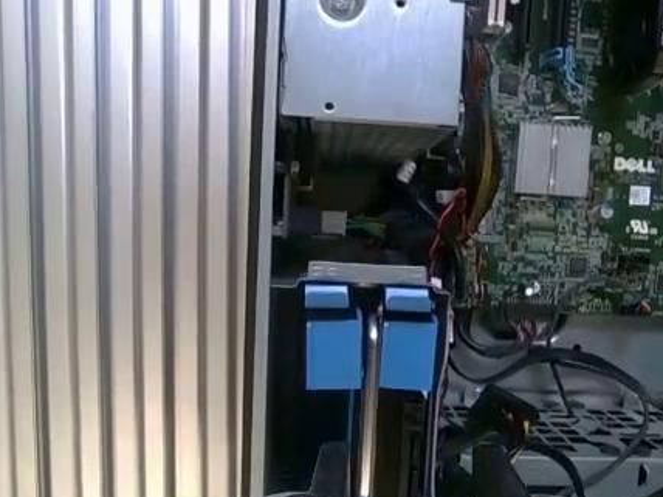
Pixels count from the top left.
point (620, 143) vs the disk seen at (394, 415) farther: point (620, 143)
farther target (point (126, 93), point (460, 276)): point (126, 93)
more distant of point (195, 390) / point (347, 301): point (195, 390)
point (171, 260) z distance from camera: 390 mm
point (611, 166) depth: 366 mm
